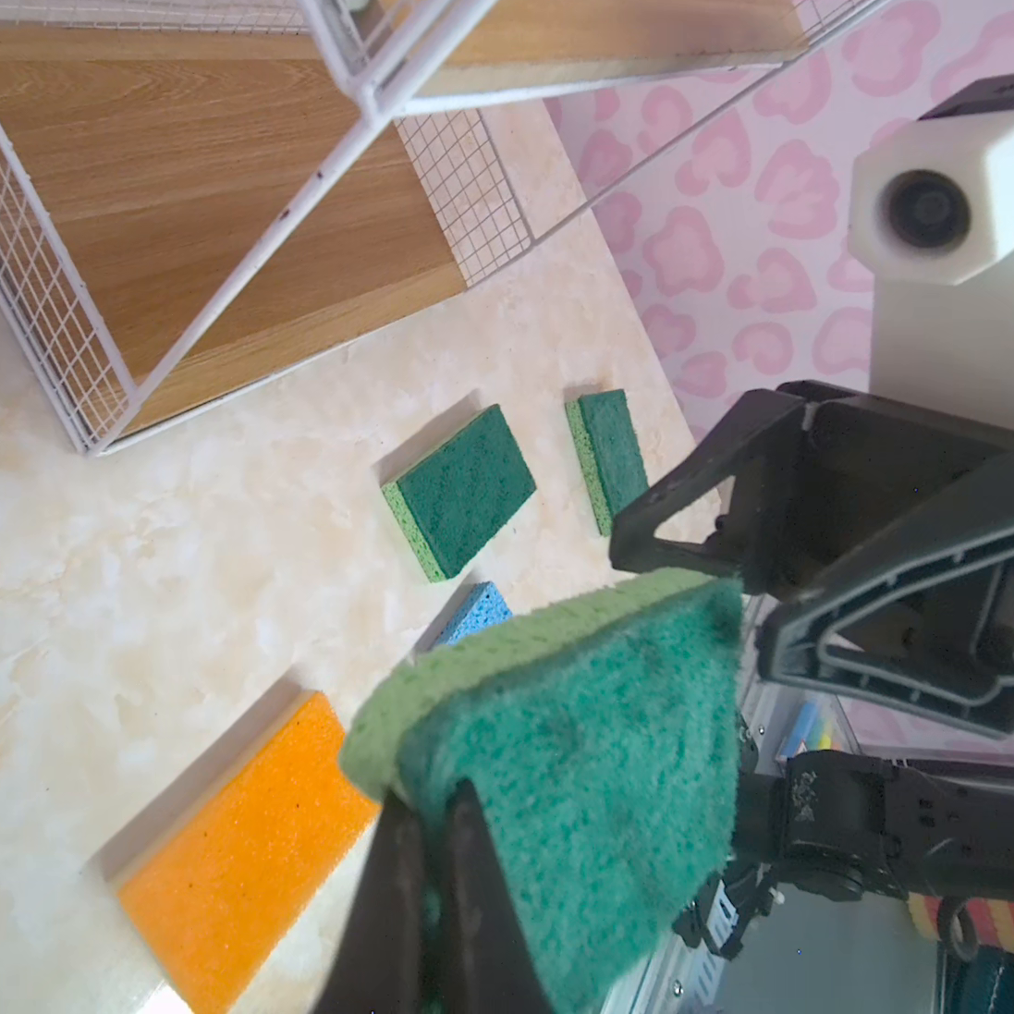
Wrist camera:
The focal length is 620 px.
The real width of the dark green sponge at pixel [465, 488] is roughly 7.1 cm.
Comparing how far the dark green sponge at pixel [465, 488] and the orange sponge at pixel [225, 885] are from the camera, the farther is the dark green sponge.
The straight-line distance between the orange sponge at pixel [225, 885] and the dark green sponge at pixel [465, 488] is 24.4 cm.
